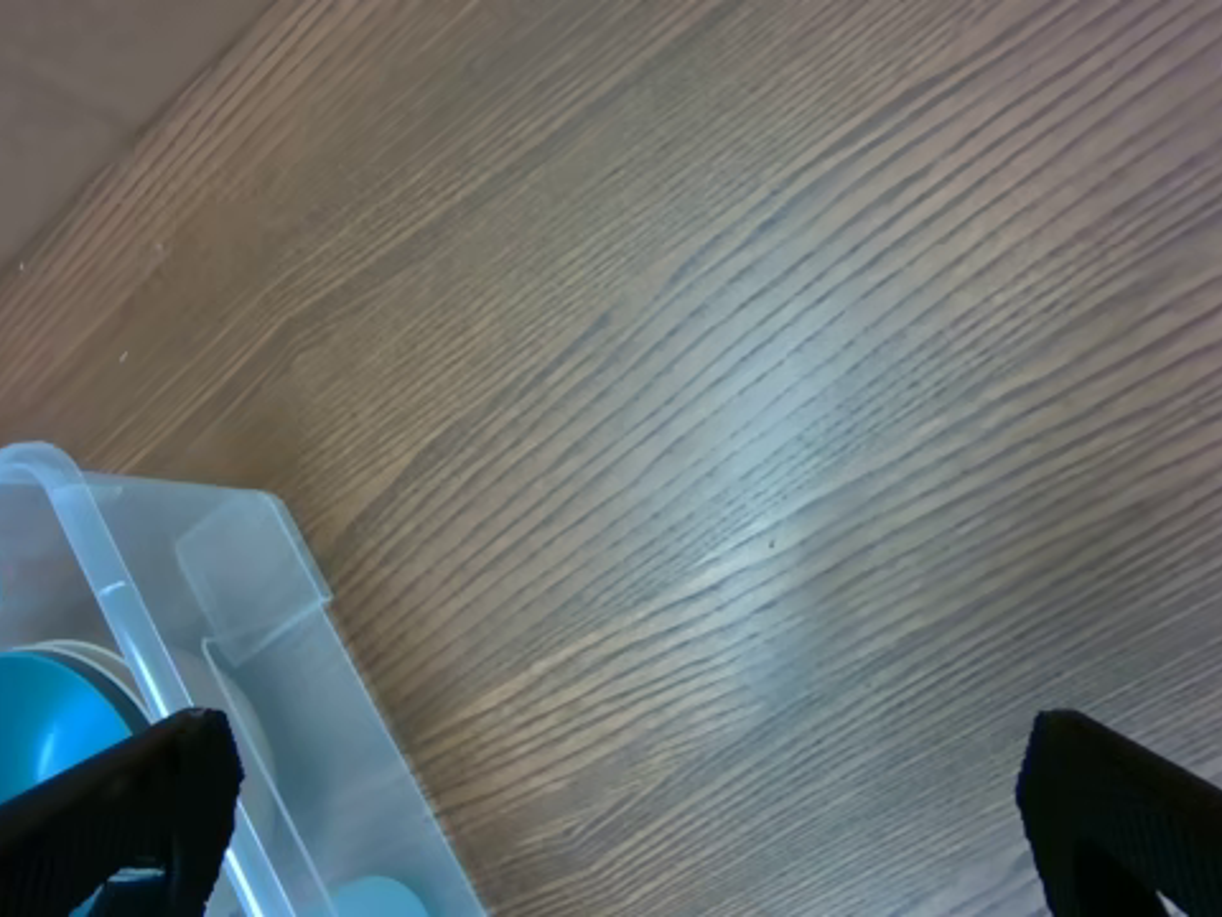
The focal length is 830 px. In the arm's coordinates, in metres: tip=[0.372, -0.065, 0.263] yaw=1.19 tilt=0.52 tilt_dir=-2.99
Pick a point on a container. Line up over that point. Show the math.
Container: at (26, 574)
Spot straight below the gripper: (797, 545)
Gap right in the picture ≈ -0.339 m
Gap up in the picture ≈ -0.018 m
Picture right, in the arm's axes = (cos(yaw), sin(yaw)) = (cos(1.19), sin(1.19)) = (0.372, 0.928)
Picture up, in the arm's axes = (-sin(yaw), cos(yaw)) = (-0.928, 0.372)
Move = gap right × picture right + gap up × picture up = -0.339 × (0.372, 0.928) + (-0.018) × (-0.928, 0.372) = (-0.109, -0.321) m
New position = tip + move = (0.372, -0.065) + (-0.109, -0.321) = (0.263, -0.386) m
Distance to move = √((-0.109)² + (-0.321)²) = 0.339 m
Lined up to begin with (within 0.02 m)? 0.339 ≥ 0.02, so no
